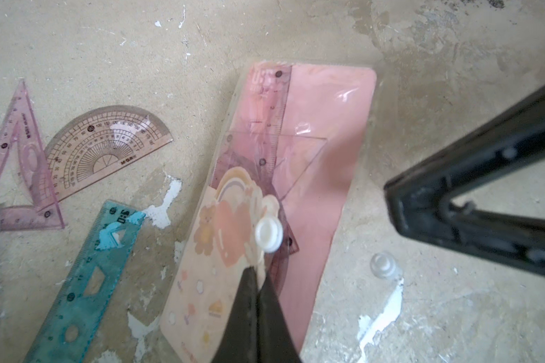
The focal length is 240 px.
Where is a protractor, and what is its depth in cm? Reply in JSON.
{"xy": [114, 134], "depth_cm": 18.2}
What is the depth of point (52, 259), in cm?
14.9
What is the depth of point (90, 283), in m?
0.14
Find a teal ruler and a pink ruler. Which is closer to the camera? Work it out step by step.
Teal ruler: at (70, 326), depth ≈ 13.6 cm
Pink ruler: at (19, 130), depth ≈ 18.0 cm
Depths: 13.6 < 18.0
Answer: teal ruler
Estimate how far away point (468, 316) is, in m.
0.15
